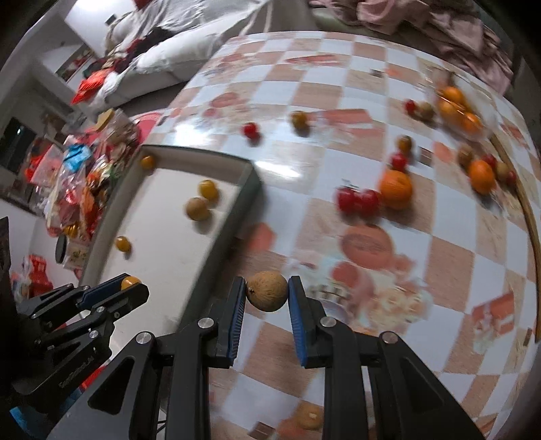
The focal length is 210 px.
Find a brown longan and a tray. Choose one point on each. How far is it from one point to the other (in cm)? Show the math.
Brown longan: at (266, 295), depth: about 10.8 cm
Tray: at (162, 244), depth: about 23.1 cm
Gap across the image: about 12.7 cm
Depth gap = 23.1 - 10.8 = 12.3 cm
Straight-line distance = sqrt(gap across the image^2 + depth gap^2) = sqrt(12.7^2 + 12.3^2) = 17.7 cm
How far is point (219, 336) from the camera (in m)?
0.069
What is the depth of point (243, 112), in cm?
26.7
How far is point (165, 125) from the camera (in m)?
0.316
